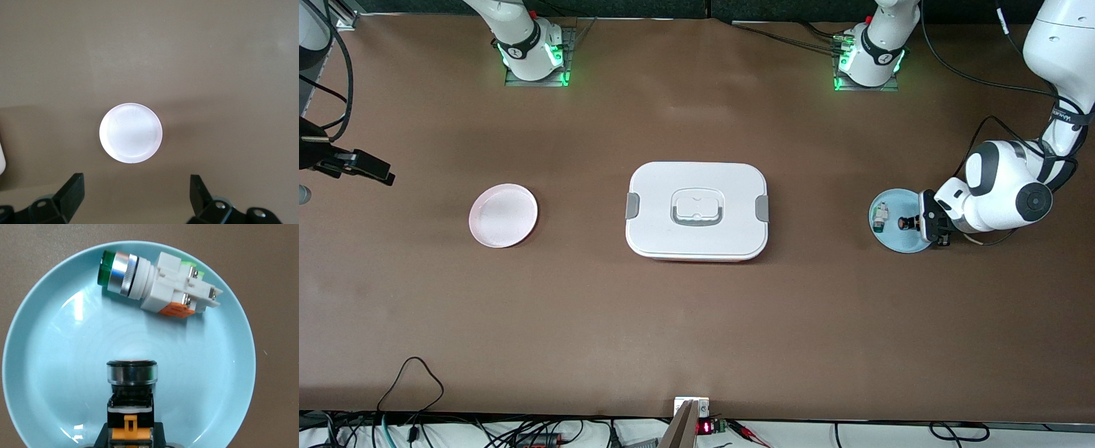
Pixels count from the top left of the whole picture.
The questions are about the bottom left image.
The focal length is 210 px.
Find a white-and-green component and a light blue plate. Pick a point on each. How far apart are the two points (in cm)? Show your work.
White-and-green component: pixel (155, 277), depth ≈ 13.5 cm
Light blue plate: pixel (53, 359), depth ≈ 15.2 cm
Gap in the image plane ≈ 9.1 cm
Depth gap = 15.2 − 13.5 = 1.7 cm
Distance = √(gap in the image plane² + depth gap²) = √(9.1² + 1.7²) = 9.3 cm
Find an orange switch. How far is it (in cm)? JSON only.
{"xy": [132, 402], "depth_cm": 13.7}
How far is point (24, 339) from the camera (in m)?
0.143
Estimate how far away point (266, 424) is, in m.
0.199
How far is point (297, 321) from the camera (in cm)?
20.1
